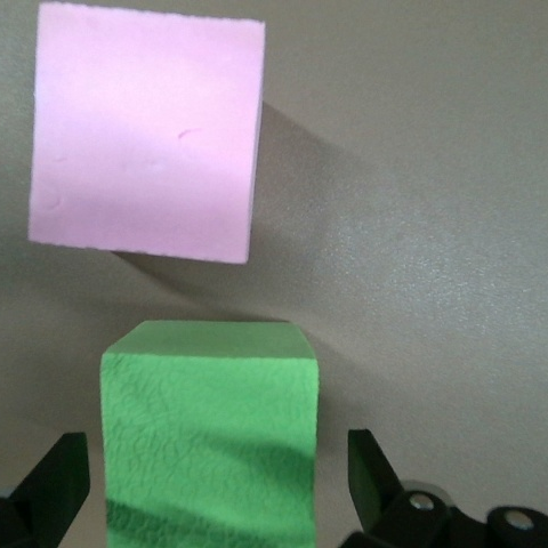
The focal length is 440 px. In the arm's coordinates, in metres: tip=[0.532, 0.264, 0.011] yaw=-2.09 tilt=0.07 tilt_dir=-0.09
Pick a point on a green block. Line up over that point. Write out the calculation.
Green block: at (212, 440)
Going straight down, the gripper lands at: (219, 436)
Gap right in the picture ≈ 0.002 m
Gap up in the picture ≈ 0.018 m
Picture right, in the arm's axes = (cos(yaw), sin(yaw)) = (cos(-2.09), sin(-2.09)) = (-0.496, -0.868)
Picture up, in the arm's axes = (-sin(yaw), cos(yaw)) = (0.868, -0.496)
Move = gap right · picture right + gap up · picture up = 0.002 · (-0.496, -0.868) + 0.018 · (0.868, -0.496) = (0.015, -0.011) m
Target = tip + move = (0.532, 0.264) + (0.015, -0.011) = (0.547, 0.253) m
Distance to move = √(0.015² + (-0.011)²) = 0.019 m
Already lined up (within 0.02 m)? 0.019 < 0.02, so yes
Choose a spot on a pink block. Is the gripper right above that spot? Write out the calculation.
Pink block: at (150, 143)
Going straight down, the gripper lands at: (219, 436)
Gap right in the picture ≈ -0.013 m
Gap up in the picture ≈ 0.097 m
Picture right, in the arm's axes = (cos(yaw), sin(yaw)) = (cos(-2.09), sin(-2.09)) = (-0.496, -0.868)
Picture up, in the arm's axes = (-sin(yaw), cos(yaw)) = (0.868, -0.496)
Move = gap right · picture right + gap up · picture up = -0.013 · (-0.496, -0.868) + 0.097 · (0.868, -0.496) = (0.091, -0.037) m
Target = tip + move = (0.532, 0.264) + (0.091, -0.037) = (0.623, 0.227) m
Distance to move = √(0.091² + (-0.037)²) = 0.098 m
Lined up (within 0.02 m)? 0.098 ≥ 0.02, so no
